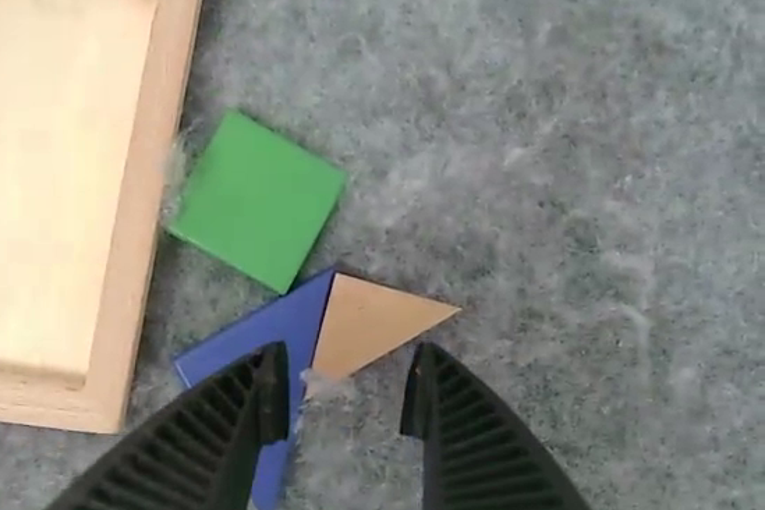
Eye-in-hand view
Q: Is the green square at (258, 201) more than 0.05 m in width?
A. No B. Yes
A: A. No
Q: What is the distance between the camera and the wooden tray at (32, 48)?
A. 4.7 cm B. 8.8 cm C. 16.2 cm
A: C. 16.2 cm
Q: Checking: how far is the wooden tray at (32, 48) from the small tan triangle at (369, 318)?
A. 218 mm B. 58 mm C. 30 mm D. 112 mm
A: D. 112 mm
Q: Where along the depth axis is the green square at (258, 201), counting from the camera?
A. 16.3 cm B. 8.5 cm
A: A. 16.3 cm
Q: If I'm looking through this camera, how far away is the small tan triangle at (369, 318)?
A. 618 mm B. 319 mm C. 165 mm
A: C. 165 mm
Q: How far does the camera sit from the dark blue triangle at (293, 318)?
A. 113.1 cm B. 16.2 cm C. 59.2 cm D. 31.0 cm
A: B. 16.2 cm
